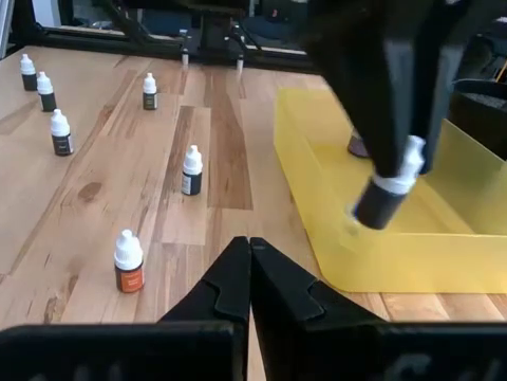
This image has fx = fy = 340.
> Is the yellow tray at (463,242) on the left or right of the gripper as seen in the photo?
right
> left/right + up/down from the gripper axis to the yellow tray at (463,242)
15.8 cm right; 5.6 cm down
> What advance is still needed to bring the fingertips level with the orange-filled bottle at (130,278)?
10.0 cm
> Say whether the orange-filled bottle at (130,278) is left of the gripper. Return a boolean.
true
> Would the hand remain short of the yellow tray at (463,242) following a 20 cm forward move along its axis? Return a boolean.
false
